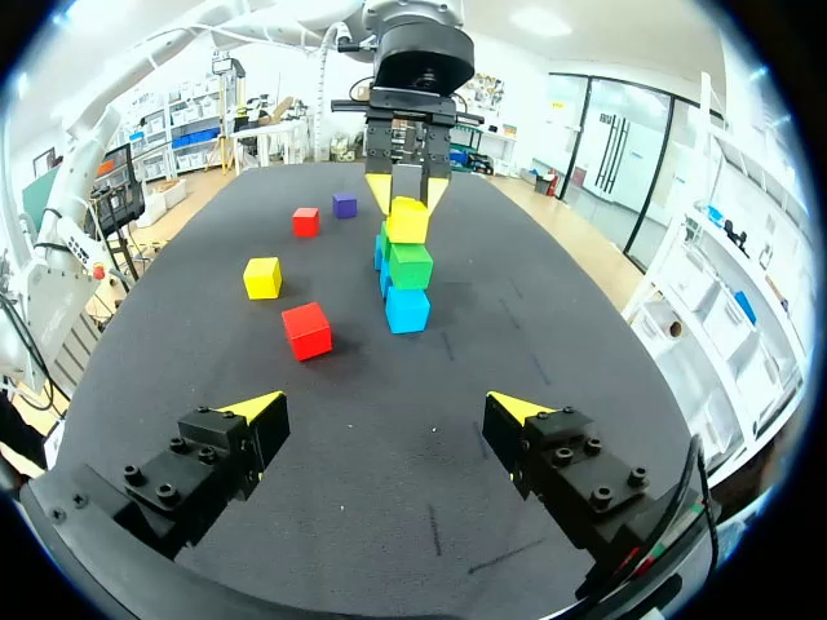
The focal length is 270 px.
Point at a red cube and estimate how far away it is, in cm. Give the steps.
Location: (305, 322)
Endpoints: (300, 306), (316, 354)
Span in pixels = sqrt((316 - 300)^2 + (354 - 306)^2) = 51 px
Actual span: about 3.9 cm
Depth = focal length * actual span / span in pixels = 270 * 3.9 / 51 = 20.6 cm
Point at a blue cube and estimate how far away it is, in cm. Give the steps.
Location: (406, 309)
Endpoints: (405, 332), (409, 291)
Span in pixels = sqrt((409 - 405)^2 + (332 - 291)^2) = 41 px
Actual span: about 3.6 cm
Depth = focal length * actual span / span in pixels = 270 * 3.6 / 41 = 23.7 cm
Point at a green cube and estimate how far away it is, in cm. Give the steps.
Location: (411, 264)
Endpoints: (410, 244), (410, 288)
Span in pixels = 288 - 244 = 44 px
Actual span: about 3.8 cm
Depth = focal length * actual span / span in pixels = 270 * 3.8 / 44 = 23.3 cm
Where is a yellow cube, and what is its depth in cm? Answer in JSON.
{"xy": [262, 274], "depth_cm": 23.3}
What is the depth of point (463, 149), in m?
3.726
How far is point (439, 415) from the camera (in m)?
0.182
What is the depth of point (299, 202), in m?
0.438
